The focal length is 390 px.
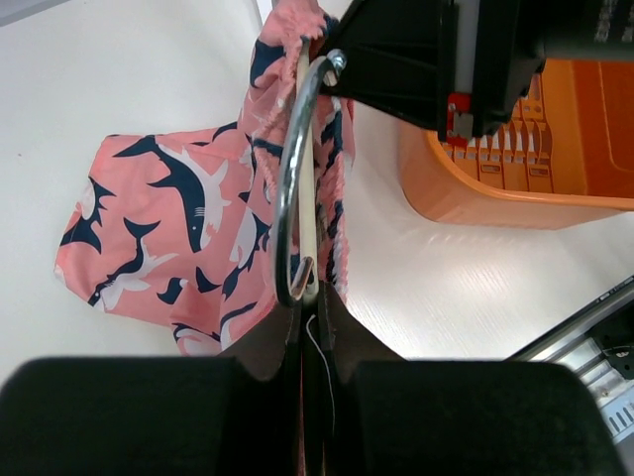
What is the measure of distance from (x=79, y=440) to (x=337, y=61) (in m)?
0.17

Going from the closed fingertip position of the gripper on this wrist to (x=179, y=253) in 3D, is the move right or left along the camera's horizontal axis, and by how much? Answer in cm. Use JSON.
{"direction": "left", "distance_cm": 16.3}

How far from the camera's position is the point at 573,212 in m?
0.36

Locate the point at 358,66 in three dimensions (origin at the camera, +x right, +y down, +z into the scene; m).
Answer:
(0.017, -0.076, 0.166)

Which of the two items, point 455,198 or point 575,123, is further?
point 575,123

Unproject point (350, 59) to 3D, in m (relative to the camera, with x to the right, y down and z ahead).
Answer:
(0.014, -0.079, 0.167)

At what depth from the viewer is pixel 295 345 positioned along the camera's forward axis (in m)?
0.09

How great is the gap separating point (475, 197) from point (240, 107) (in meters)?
0.32

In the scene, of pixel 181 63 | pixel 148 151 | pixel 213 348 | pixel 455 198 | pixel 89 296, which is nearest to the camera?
pixel 455 198

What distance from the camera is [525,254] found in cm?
48.6

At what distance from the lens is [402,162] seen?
0.46 m

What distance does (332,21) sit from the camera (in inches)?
6.77

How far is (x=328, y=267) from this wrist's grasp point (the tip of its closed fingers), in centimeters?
2.7

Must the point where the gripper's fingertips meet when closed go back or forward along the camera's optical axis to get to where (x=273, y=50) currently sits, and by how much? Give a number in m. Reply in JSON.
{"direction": "forward", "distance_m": 0.037}

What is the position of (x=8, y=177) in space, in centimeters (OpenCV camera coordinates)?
(-38.3, -8.0, 47.2)

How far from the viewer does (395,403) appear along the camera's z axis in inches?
1.24

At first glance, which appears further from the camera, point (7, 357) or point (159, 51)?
point (159, 51)

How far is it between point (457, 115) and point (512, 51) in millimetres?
26

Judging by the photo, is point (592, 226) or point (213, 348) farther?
point (592, 226)

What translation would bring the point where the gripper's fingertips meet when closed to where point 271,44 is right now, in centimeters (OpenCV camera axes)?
(-2.1, -11.4, 3.6)

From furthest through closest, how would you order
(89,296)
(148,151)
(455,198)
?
1. (148,151)
2. (89,296)
3. (455,198)

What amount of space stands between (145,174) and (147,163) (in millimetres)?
14

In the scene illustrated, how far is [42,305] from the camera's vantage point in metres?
0.44

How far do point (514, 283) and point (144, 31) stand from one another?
1.941 ft

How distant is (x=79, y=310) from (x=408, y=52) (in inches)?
17.98

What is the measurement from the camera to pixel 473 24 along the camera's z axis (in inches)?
4.36

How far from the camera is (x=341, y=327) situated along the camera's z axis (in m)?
0.10
